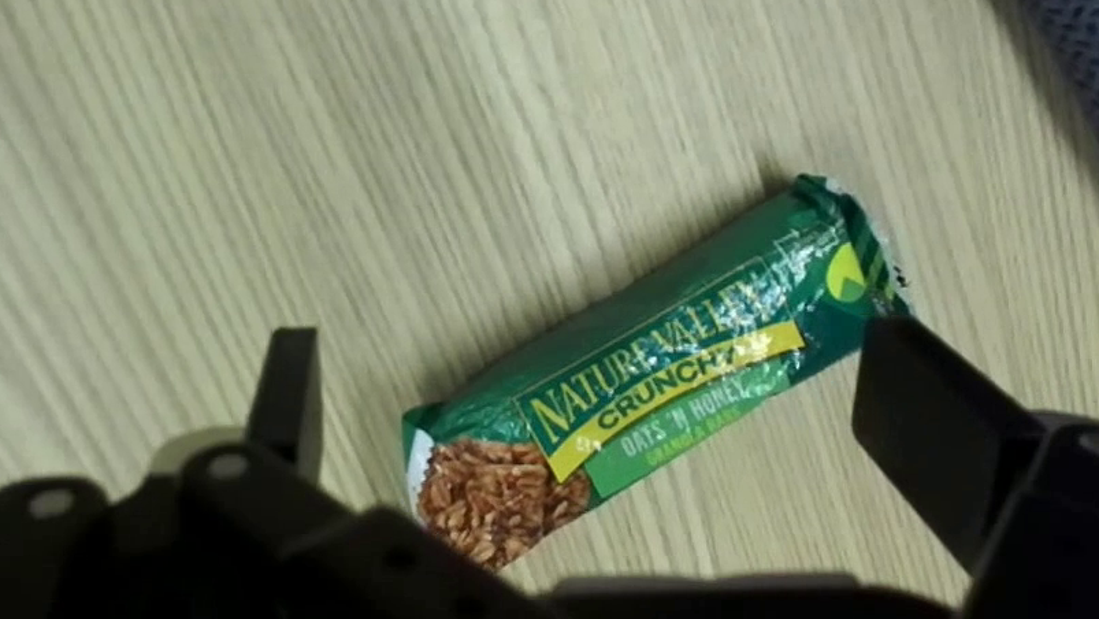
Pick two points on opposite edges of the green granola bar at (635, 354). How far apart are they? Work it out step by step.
Actual span ≈ 4.1 cm
Opposite edges: (602, 299), (692, 447)
Span in pixels = √((692 - 602)² + (447 - 299)²) = 173 px
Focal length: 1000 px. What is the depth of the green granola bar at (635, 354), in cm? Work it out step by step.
Distance from the camera = focal length · actual span / span in pixels = 1000 · 4.1 / 173 = 23.7 cm
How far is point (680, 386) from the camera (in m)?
0.234
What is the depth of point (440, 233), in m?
0.238
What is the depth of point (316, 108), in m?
0.224
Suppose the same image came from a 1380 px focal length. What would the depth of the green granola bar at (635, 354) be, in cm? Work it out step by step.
Distance from the camera = focal length · actual span / span in pixels = 1380 · 4.1 / 173 = 32.7 cm
